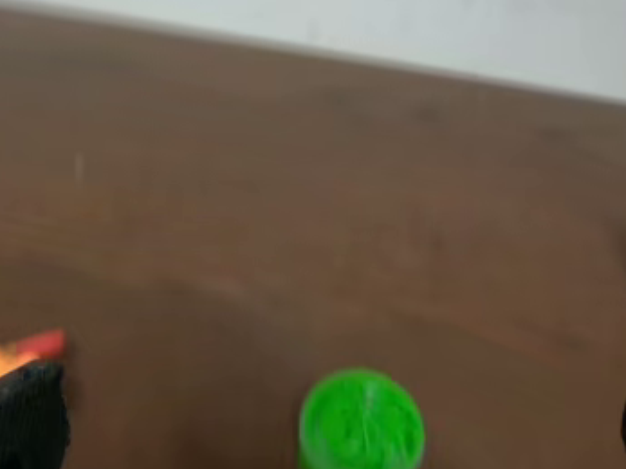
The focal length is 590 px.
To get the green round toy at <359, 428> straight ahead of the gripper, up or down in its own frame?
Down

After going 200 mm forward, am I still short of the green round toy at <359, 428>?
No

